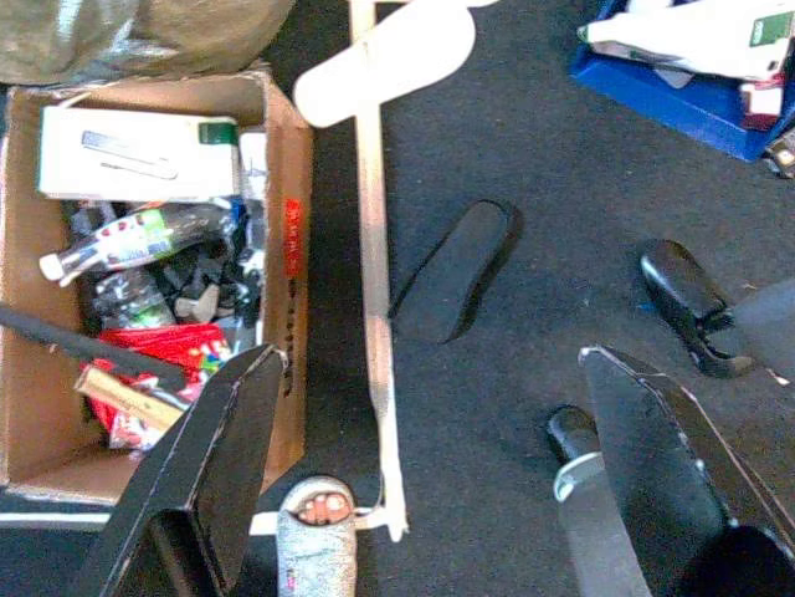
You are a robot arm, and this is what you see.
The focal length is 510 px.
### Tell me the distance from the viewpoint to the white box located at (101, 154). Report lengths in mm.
596 mm.

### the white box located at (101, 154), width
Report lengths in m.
Approximately 0.113 m.

